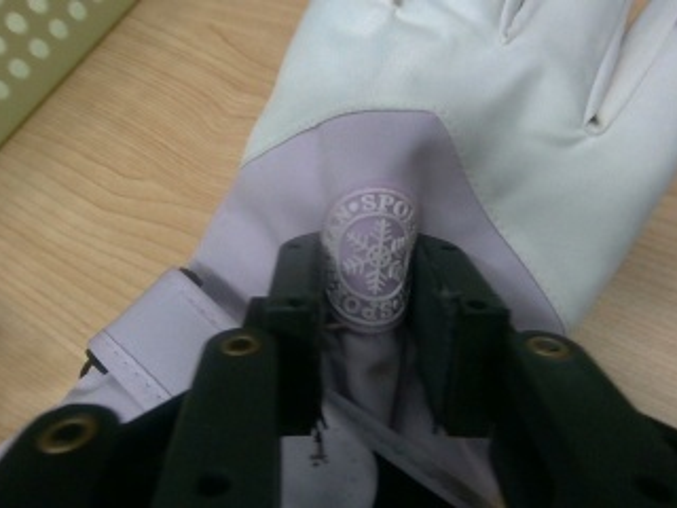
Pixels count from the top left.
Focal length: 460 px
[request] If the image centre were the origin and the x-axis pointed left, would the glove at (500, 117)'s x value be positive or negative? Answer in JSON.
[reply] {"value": "negative"}
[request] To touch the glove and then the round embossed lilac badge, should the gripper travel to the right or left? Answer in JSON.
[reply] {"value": "left"}
